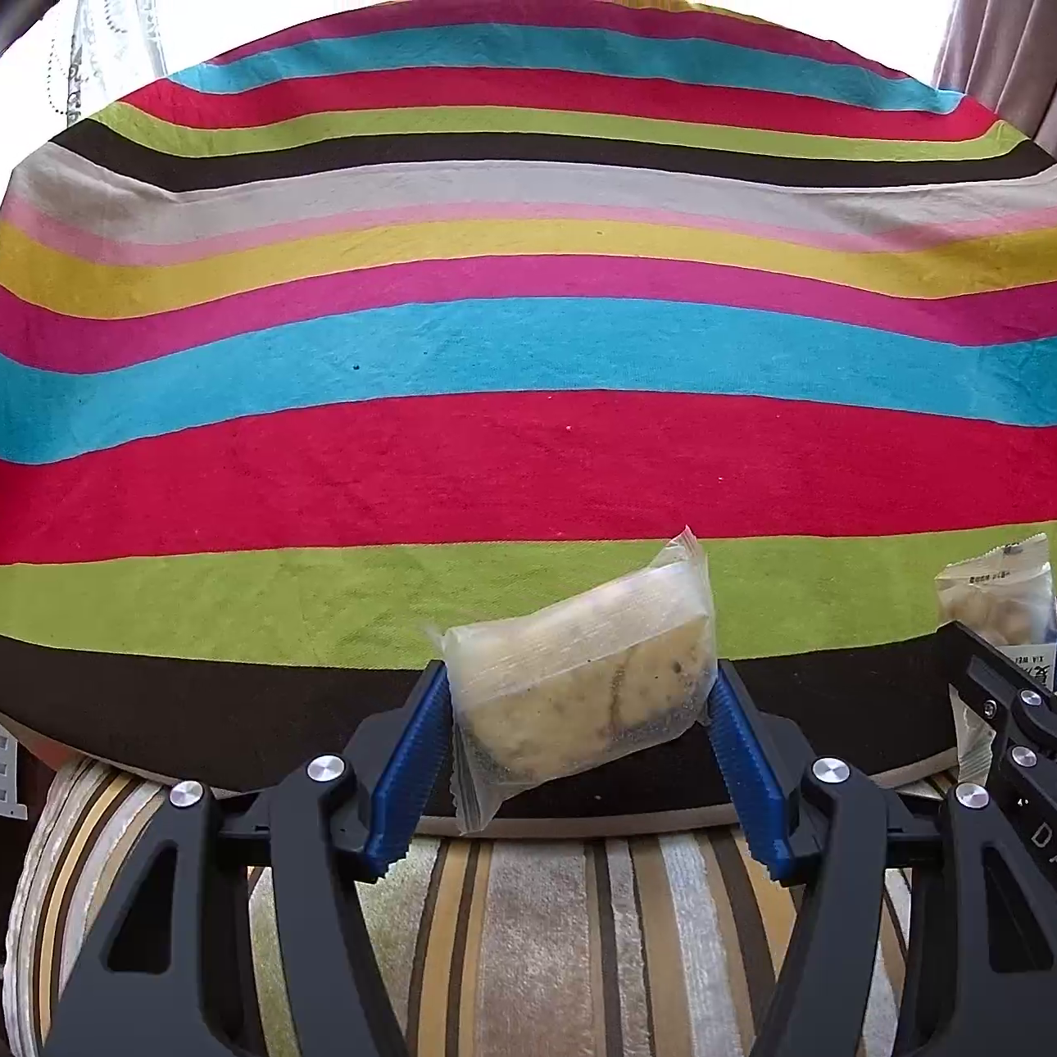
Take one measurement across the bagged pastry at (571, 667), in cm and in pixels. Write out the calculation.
Physical span ≈ 3.9 cm
Edge pixels: (546, 607), (611, 760)
Apparent span = √((611 - 546)² + (760 - 607)²) = 166 px
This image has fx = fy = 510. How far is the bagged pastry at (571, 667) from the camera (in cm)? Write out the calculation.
Distance = focal length · physical span / apparent span = 510 · 3.9 / 166 = 12.0 cm
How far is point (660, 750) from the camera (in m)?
0.139
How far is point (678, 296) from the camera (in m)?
0.233
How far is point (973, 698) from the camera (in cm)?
10.8
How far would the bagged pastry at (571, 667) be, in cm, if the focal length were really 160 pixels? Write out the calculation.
Distance = focal length · physical span / apparent span = 160 · 3.9 / 166 = 3.8 cm
